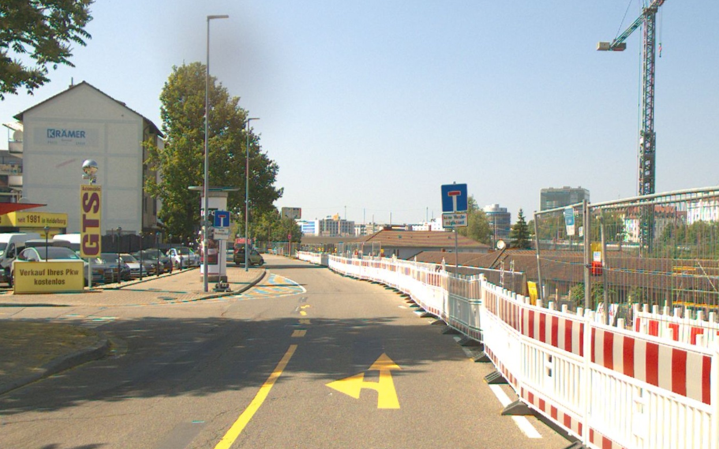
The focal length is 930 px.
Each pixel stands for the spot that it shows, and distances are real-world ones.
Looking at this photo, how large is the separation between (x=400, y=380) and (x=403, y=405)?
75.2 inches

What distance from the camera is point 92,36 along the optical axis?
1876cm

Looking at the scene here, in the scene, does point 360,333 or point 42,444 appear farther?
point 360,333

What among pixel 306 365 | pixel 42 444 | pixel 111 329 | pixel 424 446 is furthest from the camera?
pixel 111 329

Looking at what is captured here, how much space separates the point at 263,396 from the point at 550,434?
3.62 metres

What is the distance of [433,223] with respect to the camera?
2105 cm

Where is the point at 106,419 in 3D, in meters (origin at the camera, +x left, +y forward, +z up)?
(2.50, 9.27, -1.84)

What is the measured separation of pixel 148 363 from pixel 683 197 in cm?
898

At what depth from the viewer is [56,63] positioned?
2097cm

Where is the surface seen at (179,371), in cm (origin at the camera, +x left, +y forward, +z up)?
(246, 1282, -192)

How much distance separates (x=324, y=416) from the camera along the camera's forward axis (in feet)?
29.8

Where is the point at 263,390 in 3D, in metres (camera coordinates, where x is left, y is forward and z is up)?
(1.11, 10.84, -1.84)

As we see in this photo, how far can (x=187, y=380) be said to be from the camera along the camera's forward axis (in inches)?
471

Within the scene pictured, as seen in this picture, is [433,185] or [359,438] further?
[433,185]

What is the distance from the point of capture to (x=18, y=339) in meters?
15.9

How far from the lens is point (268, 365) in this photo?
13.1 metres

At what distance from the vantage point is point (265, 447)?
7.65m

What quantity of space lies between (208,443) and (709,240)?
436cm

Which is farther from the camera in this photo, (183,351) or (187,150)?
(187,150)

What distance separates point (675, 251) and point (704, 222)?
954mm

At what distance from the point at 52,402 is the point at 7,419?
3.47ft

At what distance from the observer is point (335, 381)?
11313 mm

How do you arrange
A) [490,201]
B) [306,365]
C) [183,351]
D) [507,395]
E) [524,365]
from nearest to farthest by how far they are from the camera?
[524,365] < [507,395] < [306,365] < [183,351] < [490,201]
